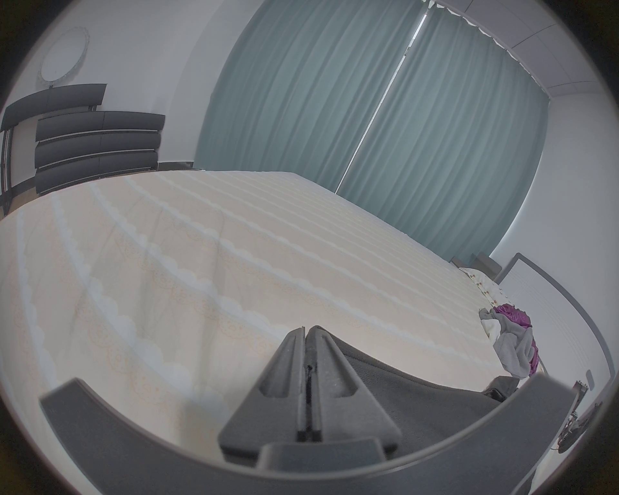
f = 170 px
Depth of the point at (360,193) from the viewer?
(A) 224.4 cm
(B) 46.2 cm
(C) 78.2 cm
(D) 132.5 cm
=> D
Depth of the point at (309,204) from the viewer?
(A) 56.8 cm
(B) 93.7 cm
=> A
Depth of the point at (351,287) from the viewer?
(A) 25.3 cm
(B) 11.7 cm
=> A
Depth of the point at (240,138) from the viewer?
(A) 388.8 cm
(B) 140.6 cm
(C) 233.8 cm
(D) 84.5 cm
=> B
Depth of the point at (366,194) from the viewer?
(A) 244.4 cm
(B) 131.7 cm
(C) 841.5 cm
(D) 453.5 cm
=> B
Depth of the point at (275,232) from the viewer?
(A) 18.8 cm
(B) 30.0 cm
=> B
